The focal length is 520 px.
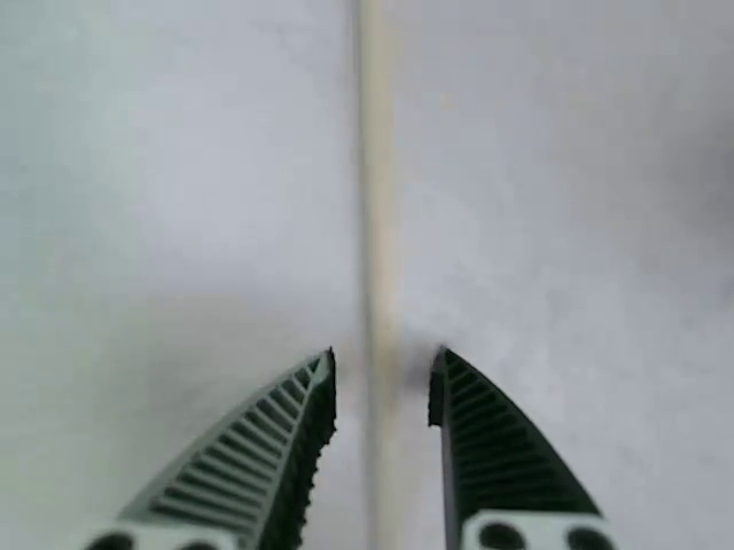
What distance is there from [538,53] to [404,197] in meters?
0.04

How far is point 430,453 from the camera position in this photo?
0.473ft

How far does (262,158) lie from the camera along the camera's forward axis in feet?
0.39

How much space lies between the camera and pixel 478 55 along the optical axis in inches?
4.23

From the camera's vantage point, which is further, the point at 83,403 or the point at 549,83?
the point at 83,403

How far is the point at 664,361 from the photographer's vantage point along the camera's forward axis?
127mm

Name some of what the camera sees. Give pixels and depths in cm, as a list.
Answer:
- single pale wooden chopstick [373, 206]: 12.1 cm

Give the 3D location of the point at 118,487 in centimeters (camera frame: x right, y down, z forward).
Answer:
(-7.7, 6.5, 16.0)

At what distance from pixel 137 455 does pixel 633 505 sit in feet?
0.47

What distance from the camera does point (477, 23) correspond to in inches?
4.16

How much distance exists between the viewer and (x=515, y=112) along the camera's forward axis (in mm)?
111

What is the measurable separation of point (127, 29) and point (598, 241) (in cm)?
11.4

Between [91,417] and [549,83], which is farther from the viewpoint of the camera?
[91,417]

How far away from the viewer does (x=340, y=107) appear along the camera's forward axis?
113 mm

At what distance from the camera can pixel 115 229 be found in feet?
0.42

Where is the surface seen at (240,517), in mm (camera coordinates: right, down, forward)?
(-20, 38, 83)
